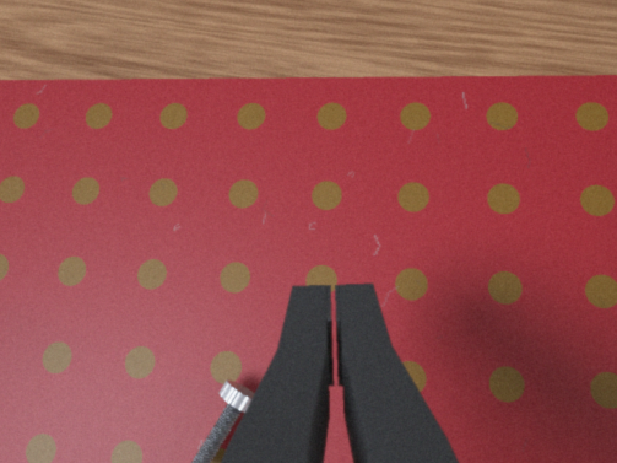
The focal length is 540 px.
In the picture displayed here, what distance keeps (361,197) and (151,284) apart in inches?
3.44

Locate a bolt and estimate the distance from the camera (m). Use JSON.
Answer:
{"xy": [225, 424], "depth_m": 0.186}

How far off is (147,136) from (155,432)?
4.56 inches

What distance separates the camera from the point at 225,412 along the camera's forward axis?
187 millimetres

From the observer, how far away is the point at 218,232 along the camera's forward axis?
213mm

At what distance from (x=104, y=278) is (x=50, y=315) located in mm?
25

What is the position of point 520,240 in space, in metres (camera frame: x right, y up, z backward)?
(0.077, -0.003, -0.193)

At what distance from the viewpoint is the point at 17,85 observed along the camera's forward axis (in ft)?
0.804

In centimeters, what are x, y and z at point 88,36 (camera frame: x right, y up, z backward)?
(-9.7, 8.6, -24.6)

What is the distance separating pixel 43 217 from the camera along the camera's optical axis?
0.227m

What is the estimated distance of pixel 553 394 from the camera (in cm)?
17.9

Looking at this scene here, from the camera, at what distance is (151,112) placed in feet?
0.757

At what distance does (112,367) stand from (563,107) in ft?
0.645

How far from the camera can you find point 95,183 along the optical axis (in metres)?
0.227

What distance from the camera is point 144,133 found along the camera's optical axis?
0.229 metres
